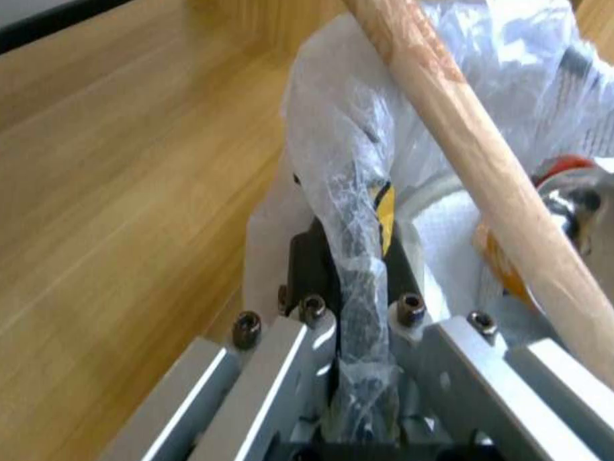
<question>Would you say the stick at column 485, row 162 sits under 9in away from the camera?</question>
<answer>yes</answer>
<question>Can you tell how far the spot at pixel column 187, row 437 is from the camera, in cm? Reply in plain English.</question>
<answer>The spot at pixel column 187, row 437 appears at a camera distance of 7.2cm.</answer>
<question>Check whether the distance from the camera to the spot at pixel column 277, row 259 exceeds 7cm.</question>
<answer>yes</answer>
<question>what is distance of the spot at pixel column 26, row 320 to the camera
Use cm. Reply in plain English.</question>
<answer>Seen from the camera, the spot at pixel column 26, row 320 lies at a depth of 25.6cm.</answer>
